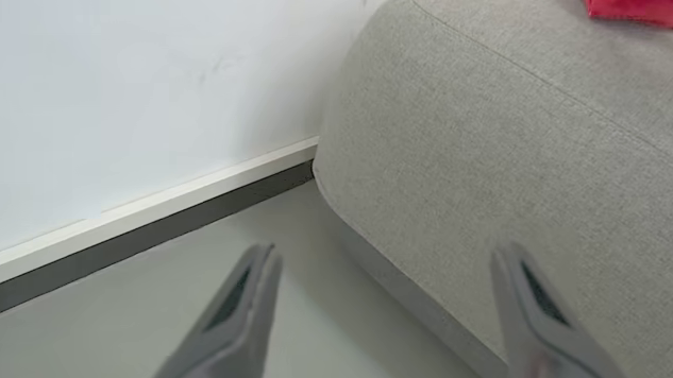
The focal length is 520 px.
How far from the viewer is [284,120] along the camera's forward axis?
648 mm

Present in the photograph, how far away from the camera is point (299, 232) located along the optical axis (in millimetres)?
671

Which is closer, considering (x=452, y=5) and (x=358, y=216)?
(x=452, y=5)

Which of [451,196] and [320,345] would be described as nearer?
[451,196]

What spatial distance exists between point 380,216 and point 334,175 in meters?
0.069

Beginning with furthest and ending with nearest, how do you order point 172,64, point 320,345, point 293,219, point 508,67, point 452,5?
point 293,219, point 320,345, point 172,64, point 452,5, point 508,67

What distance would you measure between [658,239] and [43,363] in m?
0.517

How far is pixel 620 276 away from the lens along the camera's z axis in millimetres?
340

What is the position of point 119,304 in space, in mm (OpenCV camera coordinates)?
(-221, 119, 540)

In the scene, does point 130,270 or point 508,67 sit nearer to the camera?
point 508,67

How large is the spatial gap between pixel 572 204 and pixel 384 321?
0.294 metres

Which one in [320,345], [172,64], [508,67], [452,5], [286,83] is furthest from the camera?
[286,83]

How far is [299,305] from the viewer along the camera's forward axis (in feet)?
1.916

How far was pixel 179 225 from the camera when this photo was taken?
61.3cm

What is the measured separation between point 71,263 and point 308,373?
263 millimetres

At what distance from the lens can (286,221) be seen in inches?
26.84

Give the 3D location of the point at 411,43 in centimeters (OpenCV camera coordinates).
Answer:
(6.4, -12.2, 43.6)

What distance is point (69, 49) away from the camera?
41.8cm

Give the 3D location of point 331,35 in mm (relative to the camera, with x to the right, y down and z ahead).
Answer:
(-4, -180, 619)

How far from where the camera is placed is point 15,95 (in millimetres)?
409

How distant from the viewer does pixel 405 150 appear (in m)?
0.448

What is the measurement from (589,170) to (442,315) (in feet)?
0.699

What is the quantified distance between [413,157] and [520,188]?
0.099 m
